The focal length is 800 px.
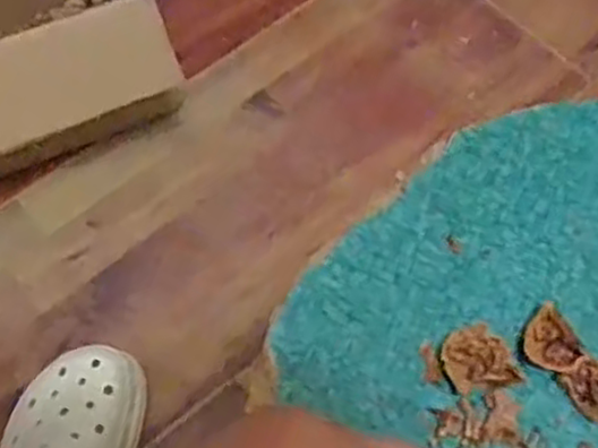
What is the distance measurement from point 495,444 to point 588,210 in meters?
0.10

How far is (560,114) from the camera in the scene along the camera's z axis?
316 millimetres

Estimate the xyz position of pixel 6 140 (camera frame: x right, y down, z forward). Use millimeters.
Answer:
(-255, -73, 698)

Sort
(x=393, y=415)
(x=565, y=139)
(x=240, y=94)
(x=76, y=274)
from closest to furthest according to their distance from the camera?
(x=393, y=415), (x=565, y=139), (x=76, y=274), (x=240, y=94)

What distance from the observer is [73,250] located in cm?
81.6

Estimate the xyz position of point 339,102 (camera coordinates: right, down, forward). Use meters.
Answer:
(0.045, -0.136, 0.889)

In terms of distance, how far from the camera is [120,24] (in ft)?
2.29

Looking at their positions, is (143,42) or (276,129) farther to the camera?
(276,129)

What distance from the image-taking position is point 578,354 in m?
0.27

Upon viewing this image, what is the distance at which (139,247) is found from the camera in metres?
0.81

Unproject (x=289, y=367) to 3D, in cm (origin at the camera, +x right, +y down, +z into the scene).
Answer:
(-0.3, 4.9, 27.3)

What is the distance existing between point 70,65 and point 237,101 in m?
0.23

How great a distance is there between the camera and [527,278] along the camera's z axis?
286 mm

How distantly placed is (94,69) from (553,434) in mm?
554

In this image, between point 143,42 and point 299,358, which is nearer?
point 299,358

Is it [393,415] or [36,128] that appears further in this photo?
[36,128]

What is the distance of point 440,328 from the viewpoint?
0.913 feet

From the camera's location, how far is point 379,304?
28.3 centimetres

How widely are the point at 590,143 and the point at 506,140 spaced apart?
3.3 cm

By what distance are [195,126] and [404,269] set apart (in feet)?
2.01

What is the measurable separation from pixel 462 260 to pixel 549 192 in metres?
0.04

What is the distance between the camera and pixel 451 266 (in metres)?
0.29

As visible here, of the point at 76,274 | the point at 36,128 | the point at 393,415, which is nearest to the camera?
the point at 393,415
